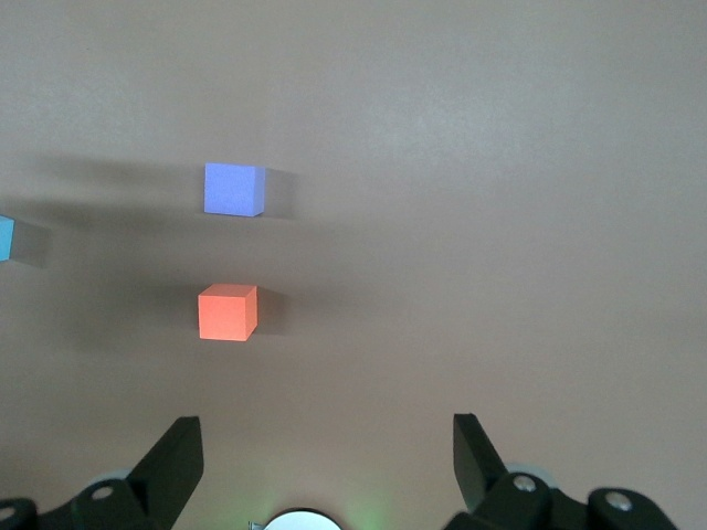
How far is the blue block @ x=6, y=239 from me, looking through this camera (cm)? approximately 59 centimetres
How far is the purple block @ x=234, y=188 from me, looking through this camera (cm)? approximately 51 centimetres
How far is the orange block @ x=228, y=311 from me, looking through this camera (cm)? approximately 55 centimetres
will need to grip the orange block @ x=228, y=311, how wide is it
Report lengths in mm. approximately 77 millimetres
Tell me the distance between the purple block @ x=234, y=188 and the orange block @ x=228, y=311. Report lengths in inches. approximately 6 inches
